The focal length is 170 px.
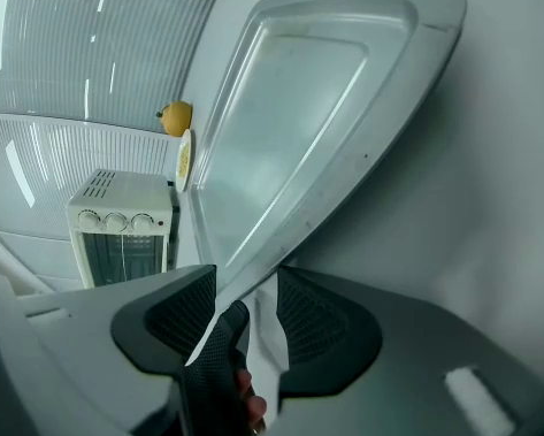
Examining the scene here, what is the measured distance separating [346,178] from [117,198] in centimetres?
45.6

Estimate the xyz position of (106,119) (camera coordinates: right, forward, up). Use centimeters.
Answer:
(-67.1, 43.8, 37.9)

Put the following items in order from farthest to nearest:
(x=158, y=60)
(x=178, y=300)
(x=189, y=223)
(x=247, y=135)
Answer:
1. (x=158, y=60)
2. (x=189, y=223)
3. (x=247, y=135)
4. (x=178, y=300)

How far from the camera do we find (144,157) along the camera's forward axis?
25.98 inches

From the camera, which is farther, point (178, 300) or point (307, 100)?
point (307, 100)

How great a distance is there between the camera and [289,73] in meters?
0.10

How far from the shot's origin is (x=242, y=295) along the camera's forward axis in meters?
0.14

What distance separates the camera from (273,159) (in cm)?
12.4

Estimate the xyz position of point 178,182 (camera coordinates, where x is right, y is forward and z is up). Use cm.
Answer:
(-22.4, 37.5, 8.1)

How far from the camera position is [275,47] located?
4.36 inches

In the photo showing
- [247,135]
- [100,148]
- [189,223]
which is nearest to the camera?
[247,135]

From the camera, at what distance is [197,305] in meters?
0.08

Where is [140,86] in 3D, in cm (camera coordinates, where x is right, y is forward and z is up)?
(-48.8, 42.0, 48.2)

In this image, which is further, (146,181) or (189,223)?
(146,181)

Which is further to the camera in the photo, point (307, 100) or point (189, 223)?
point (189, 223)

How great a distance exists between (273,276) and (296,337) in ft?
0.16

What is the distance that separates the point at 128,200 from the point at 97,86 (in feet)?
1.74

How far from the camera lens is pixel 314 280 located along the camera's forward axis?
8.7cm

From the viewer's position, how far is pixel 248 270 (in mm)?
130

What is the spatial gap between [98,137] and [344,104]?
0.92 m

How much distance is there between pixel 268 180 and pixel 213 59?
0.33 m

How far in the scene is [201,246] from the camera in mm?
219

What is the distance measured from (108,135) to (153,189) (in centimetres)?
45.8
